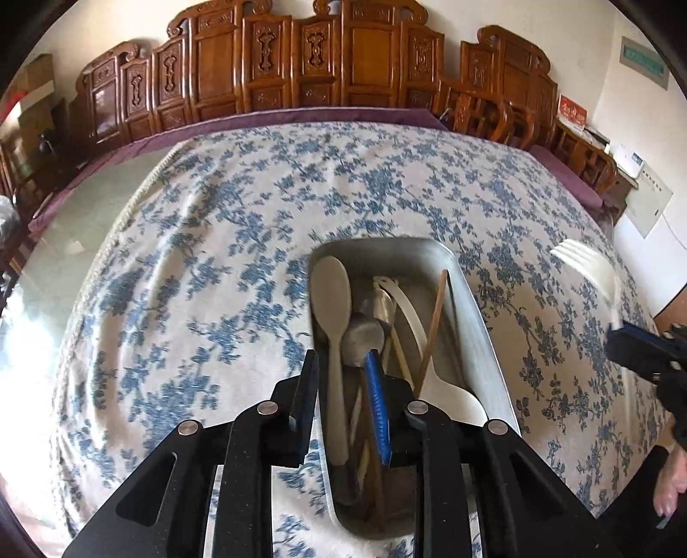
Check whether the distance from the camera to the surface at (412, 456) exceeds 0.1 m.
No.
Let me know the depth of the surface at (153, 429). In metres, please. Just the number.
0.154
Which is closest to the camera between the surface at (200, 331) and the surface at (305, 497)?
surface at (305, 497)
